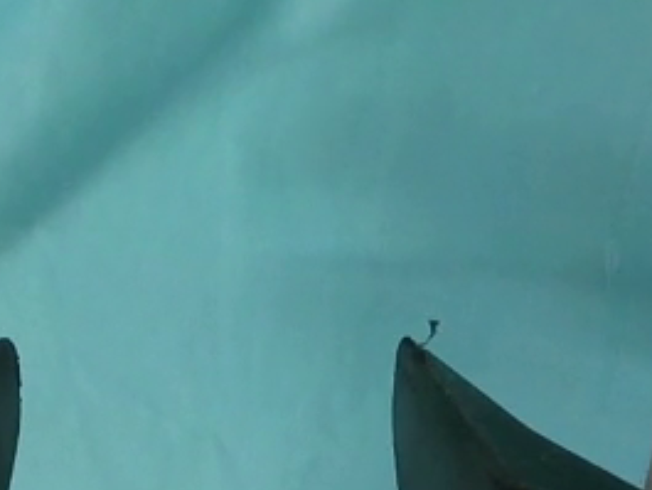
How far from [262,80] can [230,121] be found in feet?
0.04

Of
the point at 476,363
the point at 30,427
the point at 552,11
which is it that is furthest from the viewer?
the point at 30,427

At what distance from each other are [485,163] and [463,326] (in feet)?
0.11

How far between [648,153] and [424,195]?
42 mm

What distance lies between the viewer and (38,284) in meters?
0.21

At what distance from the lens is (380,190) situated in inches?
7.73

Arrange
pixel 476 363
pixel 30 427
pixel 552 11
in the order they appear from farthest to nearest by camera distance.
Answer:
pixel 30 427, pixel 476 363, pixel 552 11

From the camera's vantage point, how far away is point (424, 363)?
0.447 feet

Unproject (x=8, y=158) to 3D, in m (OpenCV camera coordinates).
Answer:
(-0.069, -0.019, 0.206)

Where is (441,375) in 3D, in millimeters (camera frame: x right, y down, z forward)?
(15, 17, 130)

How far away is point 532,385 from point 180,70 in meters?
0.10

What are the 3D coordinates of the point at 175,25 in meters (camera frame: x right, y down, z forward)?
(-0.030, -0.044, 0.193)

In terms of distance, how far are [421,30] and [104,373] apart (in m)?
0.10

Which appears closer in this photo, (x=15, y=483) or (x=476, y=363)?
(x=476, y=363)

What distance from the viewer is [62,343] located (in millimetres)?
217

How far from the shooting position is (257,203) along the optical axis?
201 millimetres

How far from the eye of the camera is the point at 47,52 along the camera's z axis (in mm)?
193

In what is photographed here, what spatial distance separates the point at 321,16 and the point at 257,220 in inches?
1.71

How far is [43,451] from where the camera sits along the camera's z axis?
0.740 feet

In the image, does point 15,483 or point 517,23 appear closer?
point 517,23

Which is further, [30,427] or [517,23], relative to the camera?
[30,427]

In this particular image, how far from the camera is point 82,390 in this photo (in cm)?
21.9

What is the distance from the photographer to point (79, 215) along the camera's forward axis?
0.21 m
